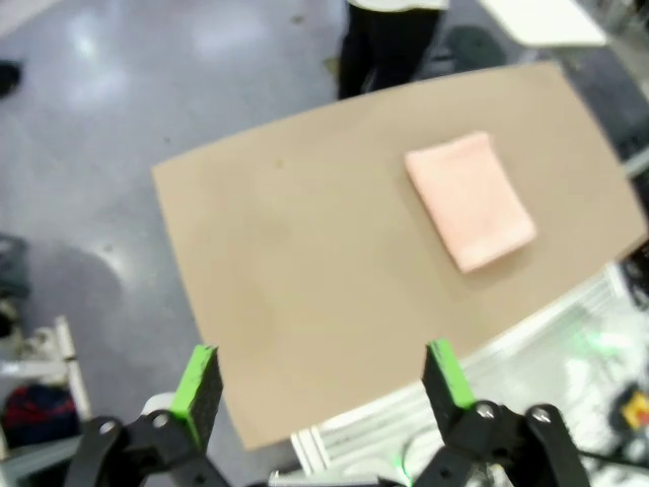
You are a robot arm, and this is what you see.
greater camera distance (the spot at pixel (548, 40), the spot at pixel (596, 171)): the spot at pixel (548, 40)
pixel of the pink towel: (470, 199)
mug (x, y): no mug in this image
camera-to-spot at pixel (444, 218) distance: 68.0 centimetres
